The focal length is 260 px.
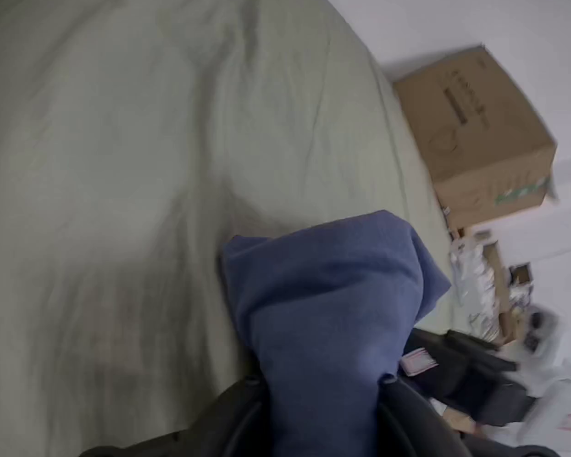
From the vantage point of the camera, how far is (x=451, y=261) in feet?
2.204

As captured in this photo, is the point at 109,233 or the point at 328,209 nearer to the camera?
the point at 109,233

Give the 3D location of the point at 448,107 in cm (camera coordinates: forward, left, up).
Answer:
(82.5, -61.7, 50.1)

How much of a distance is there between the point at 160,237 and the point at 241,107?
0.100 m

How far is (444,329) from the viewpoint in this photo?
377 mm

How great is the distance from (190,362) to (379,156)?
34.6cm

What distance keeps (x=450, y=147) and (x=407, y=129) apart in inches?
7.15

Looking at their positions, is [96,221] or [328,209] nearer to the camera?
[96,221]

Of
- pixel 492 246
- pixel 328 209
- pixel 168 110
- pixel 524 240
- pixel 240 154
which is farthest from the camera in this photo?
pixel 524 240

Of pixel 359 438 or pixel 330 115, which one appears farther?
pixel 330 115

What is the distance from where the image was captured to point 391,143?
449mm

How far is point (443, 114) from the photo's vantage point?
83.2cm

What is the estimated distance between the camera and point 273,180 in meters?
0.154

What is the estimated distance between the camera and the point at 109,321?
70 millimetres

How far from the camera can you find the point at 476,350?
0.466 ft

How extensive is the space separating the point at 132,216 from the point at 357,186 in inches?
8.22

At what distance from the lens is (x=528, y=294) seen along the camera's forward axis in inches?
70.39

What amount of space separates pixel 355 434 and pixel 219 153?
13.5 cm

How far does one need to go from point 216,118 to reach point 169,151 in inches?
1.57

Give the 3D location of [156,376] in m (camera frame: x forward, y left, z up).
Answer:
(0.073, 0.046, -0.049)

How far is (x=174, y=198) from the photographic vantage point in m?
0.103

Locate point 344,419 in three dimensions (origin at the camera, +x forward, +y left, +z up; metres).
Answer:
(0.067, -0.018, -0.061)

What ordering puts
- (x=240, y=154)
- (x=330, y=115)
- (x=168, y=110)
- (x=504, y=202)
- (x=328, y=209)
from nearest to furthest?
(x=168, y=110) < (x=240, y=154) < (x=328, y=209) < (x=330, y=115) < (x=504, y=202)
